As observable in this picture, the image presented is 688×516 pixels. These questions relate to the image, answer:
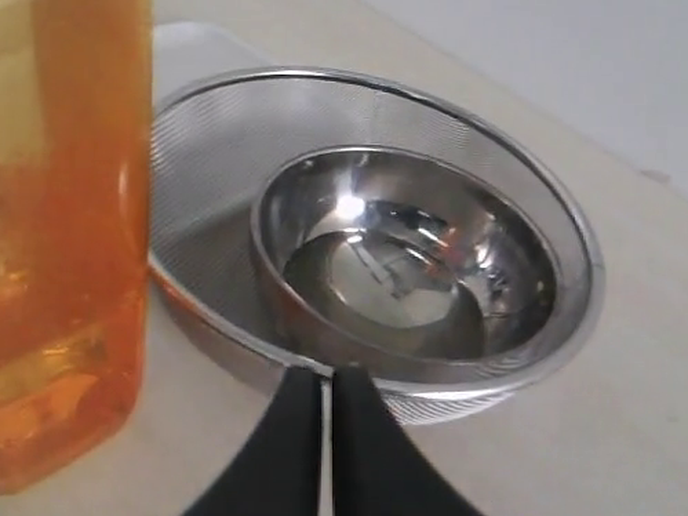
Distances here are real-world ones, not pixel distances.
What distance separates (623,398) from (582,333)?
0.339ft

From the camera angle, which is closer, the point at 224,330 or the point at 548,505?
the point at 224,330

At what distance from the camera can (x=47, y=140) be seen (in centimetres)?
16.9

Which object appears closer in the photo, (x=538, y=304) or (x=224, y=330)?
(x=224, y=330)

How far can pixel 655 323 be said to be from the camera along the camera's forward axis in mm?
400

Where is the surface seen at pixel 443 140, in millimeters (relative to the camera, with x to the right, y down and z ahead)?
(56, -67, 383)

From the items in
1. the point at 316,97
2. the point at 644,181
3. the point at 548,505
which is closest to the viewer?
the point at 548,505

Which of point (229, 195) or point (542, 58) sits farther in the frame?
point (542, 58)

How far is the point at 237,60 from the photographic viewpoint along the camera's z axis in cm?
51.0

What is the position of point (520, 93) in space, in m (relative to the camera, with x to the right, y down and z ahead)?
(0.151, -0.141, 0.581)

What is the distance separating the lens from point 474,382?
23.9 cm

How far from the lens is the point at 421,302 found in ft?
1.047

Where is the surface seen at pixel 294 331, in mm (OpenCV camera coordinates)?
(-19, 29, 265)

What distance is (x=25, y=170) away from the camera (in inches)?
6.66

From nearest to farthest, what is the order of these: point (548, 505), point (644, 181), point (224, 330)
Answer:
point (224, 330)
point (548, 505)
point (644, 181)

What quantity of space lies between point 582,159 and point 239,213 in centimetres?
29.3

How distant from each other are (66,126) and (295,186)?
153mm

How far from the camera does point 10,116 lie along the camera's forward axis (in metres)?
0.158

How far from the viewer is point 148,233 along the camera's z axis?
0.223 m

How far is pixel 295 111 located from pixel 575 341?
0.196 m

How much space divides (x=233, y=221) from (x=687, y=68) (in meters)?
0.341

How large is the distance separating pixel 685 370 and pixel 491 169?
152 mm

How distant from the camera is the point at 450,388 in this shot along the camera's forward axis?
234mm
